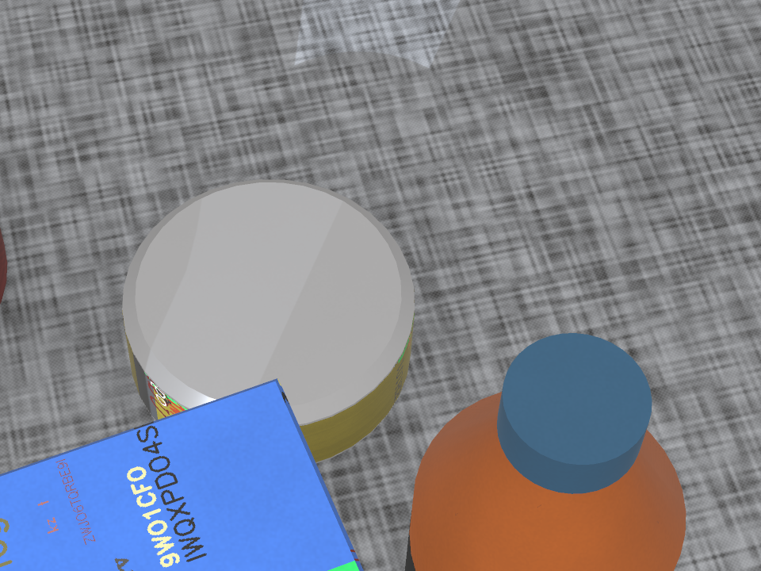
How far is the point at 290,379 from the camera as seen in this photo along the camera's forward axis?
1.706 ft

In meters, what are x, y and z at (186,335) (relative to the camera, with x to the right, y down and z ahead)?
(-0.055, 0.014, 0.526)

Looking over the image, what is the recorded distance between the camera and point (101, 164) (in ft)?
1.97

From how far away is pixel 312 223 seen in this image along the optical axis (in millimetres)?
548

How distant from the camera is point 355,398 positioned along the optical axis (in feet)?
1.71

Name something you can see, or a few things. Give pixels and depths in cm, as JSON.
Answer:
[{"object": "can", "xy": [273, 308], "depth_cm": 53.2}]

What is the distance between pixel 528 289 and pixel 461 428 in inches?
6.96

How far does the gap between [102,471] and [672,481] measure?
151 mm

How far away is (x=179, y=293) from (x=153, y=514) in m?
0.23

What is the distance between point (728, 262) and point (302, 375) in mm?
152

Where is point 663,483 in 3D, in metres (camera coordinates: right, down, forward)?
(0.062, 0.043, 0.402)

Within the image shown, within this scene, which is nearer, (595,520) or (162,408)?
(595,520)

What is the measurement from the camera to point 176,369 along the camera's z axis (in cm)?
52.0

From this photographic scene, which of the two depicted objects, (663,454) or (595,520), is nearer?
(595,520)

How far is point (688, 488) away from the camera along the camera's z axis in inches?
21.45

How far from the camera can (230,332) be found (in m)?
0.53

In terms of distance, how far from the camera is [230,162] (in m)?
0.60

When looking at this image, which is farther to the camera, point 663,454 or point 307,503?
point 663,454
